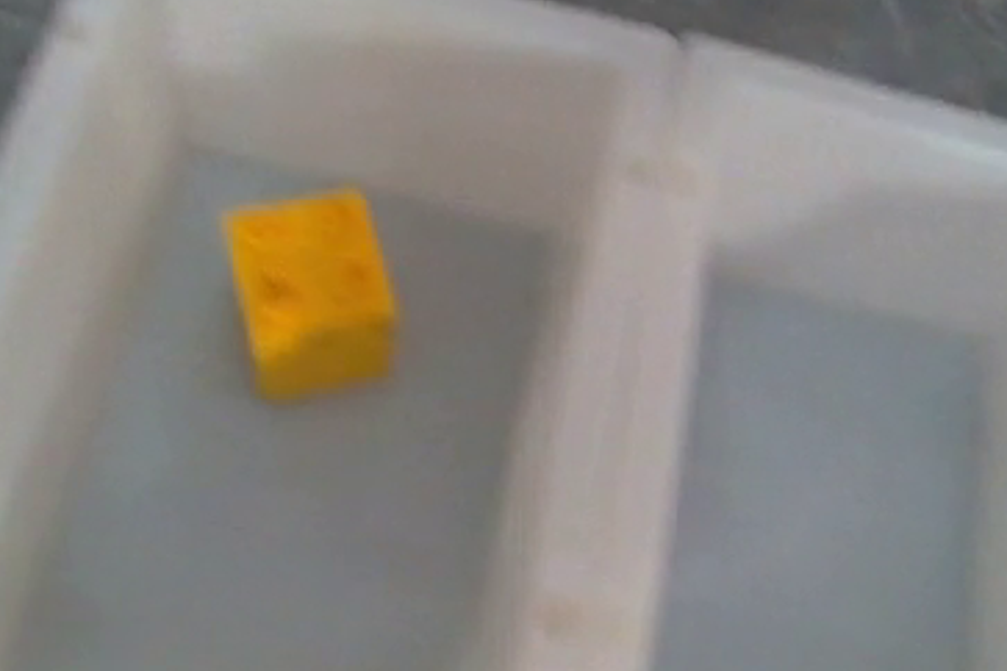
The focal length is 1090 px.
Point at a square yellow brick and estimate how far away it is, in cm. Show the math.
Position in the image: (312, 278)
Opposite edges: (242, 308), (386, 278)
Size in pixels = sqrt((386 - 242)**2 + (308 - 278)**2) = 147 px
Physical size ~ 3.2 cm
Depth = focal length * physical size / size in pixels = 1090 * 3.2 / 147 = 23.7 cm
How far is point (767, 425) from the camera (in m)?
0.282
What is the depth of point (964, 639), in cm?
26.9
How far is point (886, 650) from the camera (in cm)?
26.6
